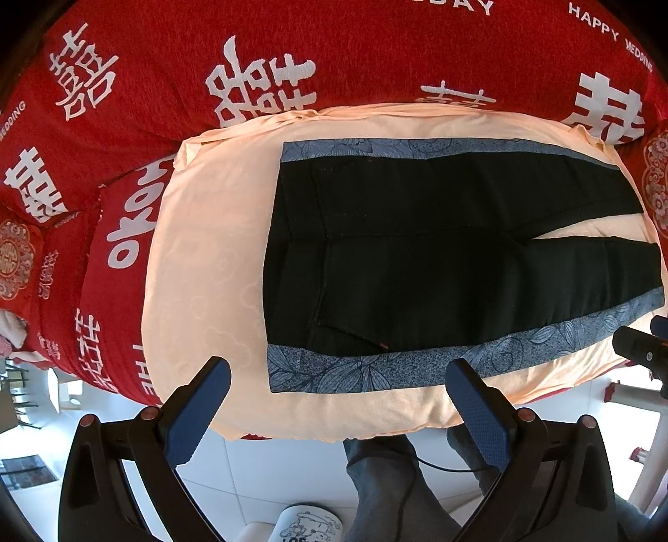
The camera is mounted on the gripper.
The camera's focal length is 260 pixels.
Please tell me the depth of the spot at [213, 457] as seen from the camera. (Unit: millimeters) 793
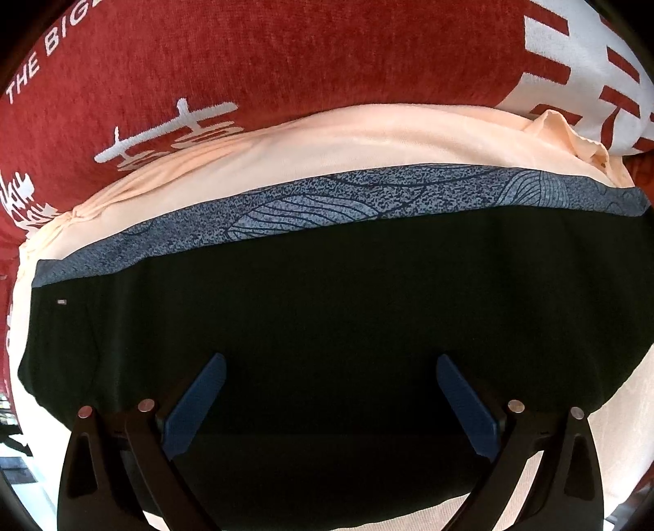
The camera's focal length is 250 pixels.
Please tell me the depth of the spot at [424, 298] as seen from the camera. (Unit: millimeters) 119
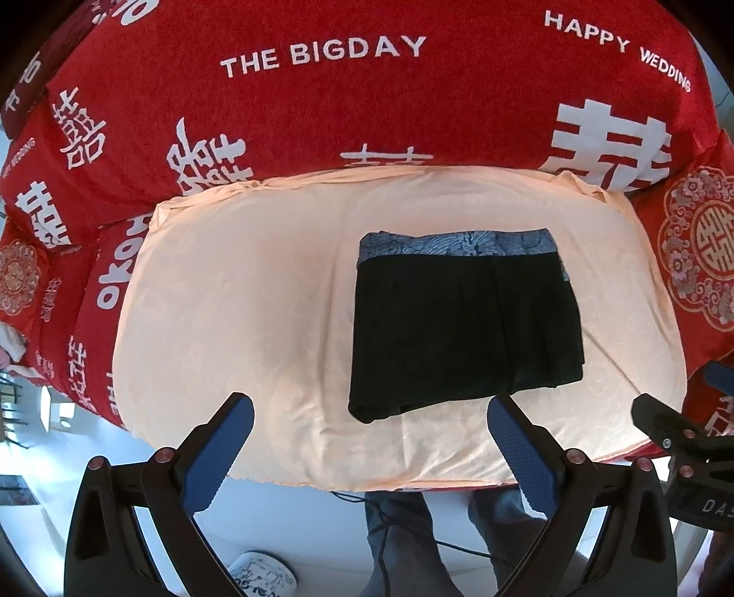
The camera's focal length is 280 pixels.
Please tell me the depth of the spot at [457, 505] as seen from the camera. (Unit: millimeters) 789
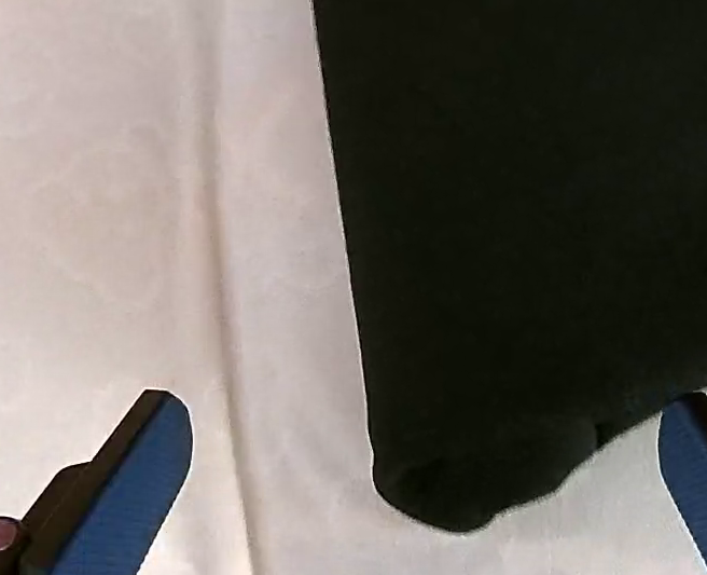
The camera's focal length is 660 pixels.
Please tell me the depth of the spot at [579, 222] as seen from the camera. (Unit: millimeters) 139
